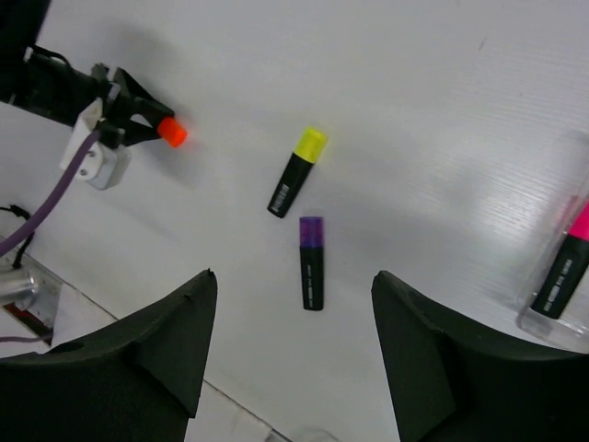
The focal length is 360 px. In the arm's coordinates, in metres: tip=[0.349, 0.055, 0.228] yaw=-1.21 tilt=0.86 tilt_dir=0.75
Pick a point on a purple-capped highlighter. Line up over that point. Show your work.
Purple-capped highlighter: pixel (311, 225)
Going straight down, the gripper lands at: (394, 228)
Offset right in the image ≈ -0.088 m
Offset up in the image ≈ 0.003 m
Image right, in the arm's axes = (cos(yaw), sin(yaw)) = (cos(-1.21), sin(-1.21)) = (0.353, -0.936)
Image up, in the arm's axes = (-sin(yaw), cos(yaw)) = (0.936, 0.353)
Move = offset right × image right + offset up × image up = -0.088 × (0.353, -0.936) + 0.003 × (0.936, 0.353) = (-0.028, 0.083) m
Goal = tip + move = (0.349, 0.055) + (-0.028, 0.083) = (0.321, 0.138) m
Distance to move = √((-0.028)² + 0.083²) = 0.088 m
Lined up before the move (within 0.02 m)? 0.088 ≥ 0.02, so no
